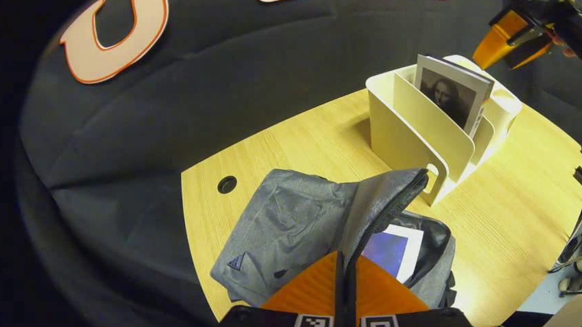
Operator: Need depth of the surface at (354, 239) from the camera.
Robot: 12.9 centimetres
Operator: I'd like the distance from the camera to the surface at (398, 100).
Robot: 41.9 centimetres
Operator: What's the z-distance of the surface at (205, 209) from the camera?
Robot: 50.4 centimetres
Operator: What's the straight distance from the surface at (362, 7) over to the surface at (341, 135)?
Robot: 39.8 centimetres
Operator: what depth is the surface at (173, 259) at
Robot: 53.7 centimetres
